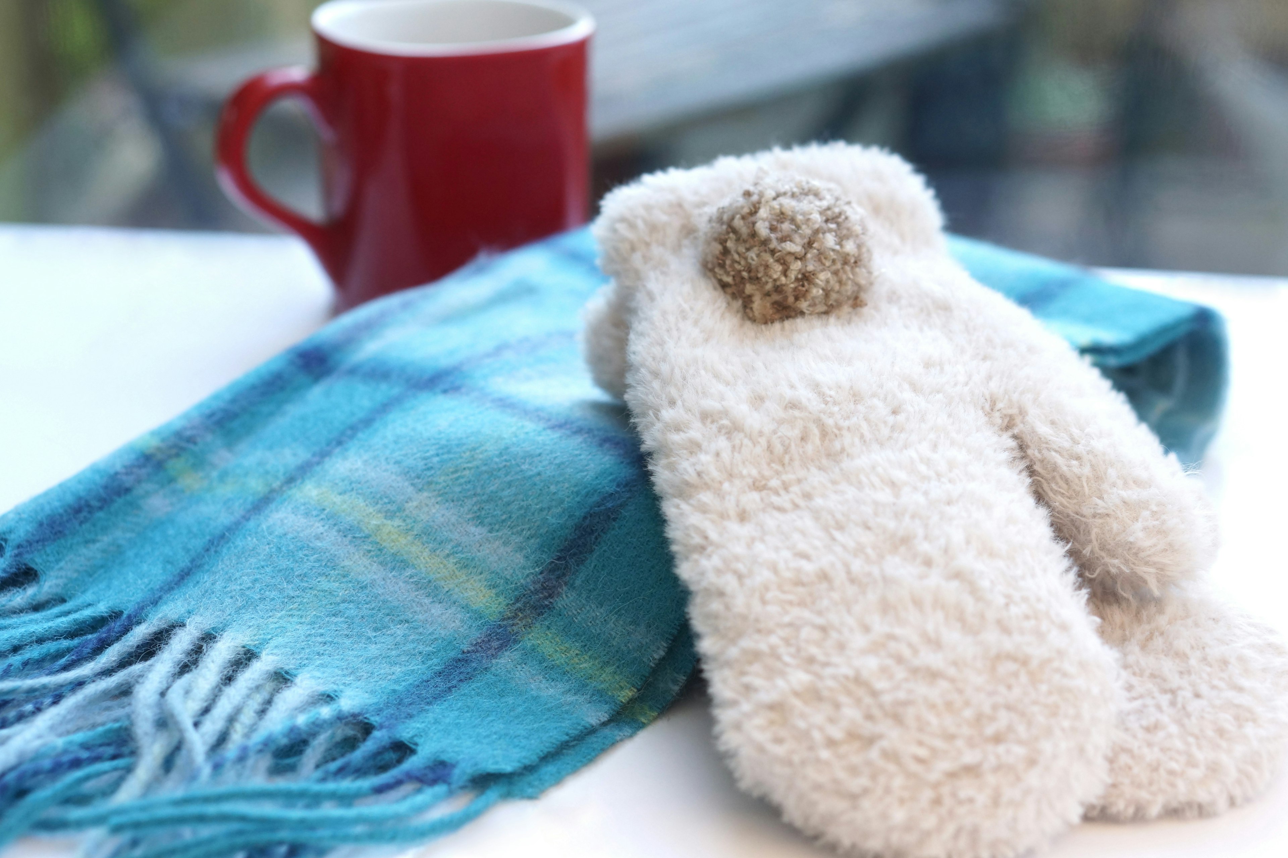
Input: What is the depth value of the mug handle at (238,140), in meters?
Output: 0.585 m.
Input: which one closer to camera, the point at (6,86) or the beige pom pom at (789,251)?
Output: The beige pom pom at (789,251).
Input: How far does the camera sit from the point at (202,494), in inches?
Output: 18.8 in.
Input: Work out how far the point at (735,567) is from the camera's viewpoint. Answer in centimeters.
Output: 39.5 cm.
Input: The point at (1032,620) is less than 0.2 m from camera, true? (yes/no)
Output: No.
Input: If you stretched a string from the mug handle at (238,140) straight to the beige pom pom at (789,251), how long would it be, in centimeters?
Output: 23.1 cm.
